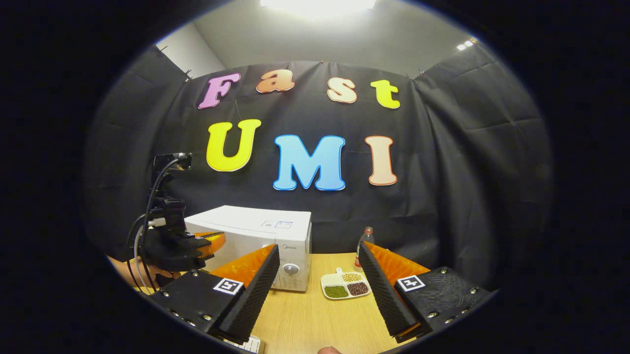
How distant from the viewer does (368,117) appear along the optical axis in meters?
0.795

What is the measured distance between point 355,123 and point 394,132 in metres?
0.245

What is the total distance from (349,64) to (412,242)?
1399 mm

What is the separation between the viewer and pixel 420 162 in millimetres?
771

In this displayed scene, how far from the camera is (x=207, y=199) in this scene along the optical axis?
0.685m

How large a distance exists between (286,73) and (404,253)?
1.421 meters

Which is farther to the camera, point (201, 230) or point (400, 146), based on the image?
point (400, 146)

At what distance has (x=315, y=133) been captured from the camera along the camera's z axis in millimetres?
762

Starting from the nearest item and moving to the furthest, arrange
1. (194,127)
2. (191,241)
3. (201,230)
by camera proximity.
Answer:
(191,241) → (201,230) → (194,127)

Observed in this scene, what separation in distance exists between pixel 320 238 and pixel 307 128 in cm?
62.2

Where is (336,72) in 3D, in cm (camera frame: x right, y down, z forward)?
(13.4, -81.8, 81.6)

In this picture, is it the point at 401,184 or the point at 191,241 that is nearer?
the point at 191,241

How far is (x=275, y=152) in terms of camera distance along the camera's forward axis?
73.8 cm

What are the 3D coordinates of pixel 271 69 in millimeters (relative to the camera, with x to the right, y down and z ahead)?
(-298, -849, 777)

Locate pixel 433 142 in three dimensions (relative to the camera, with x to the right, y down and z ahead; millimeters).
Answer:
(731, -270, 758)

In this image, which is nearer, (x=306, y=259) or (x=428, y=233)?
(x=306, y=259)

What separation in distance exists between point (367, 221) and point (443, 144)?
2.188 feet

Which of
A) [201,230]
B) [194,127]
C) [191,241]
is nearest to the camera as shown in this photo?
[191,241]

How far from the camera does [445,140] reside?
0.655 m

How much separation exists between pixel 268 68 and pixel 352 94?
1.976 ft

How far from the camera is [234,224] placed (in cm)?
41.3

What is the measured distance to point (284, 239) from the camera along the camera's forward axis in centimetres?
35.5

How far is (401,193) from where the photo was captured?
0.758m
